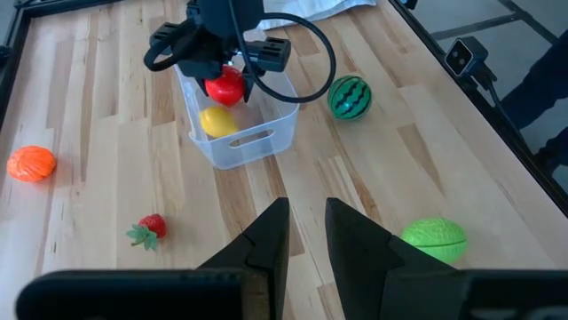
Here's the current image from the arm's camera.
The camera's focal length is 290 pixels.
<question>I'm about to grab the striped green watermelon. How wide is it?</question>
<answer>6.0 cm</answer>
<question>Estimate the camera's range to the yellow lemon.</question>
<answer>38.1 cm</answer>
<question>Please report the distance between the lens and the tupperware.</question>
<answer>36.4 cm</answer>
